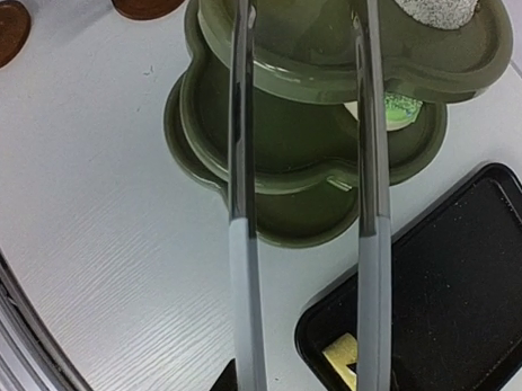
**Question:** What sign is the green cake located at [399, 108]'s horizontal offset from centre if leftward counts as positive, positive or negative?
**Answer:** negative

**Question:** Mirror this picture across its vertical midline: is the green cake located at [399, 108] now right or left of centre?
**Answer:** left

